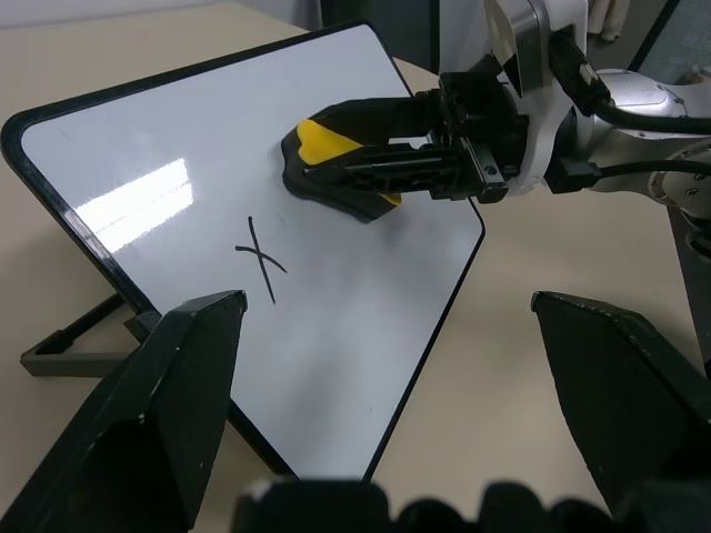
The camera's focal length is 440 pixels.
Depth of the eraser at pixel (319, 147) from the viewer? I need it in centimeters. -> 21.9
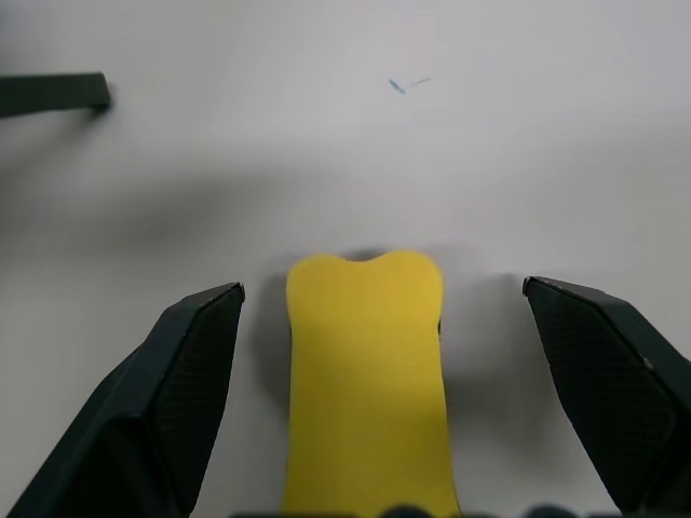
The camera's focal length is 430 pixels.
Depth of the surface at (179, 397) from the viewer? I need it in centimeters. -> 6.5
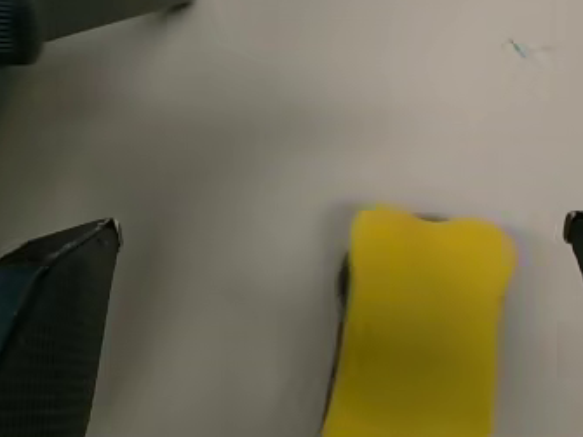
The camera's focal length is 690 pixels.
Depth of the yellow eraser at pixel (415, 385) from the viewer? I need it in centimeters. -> 15.6
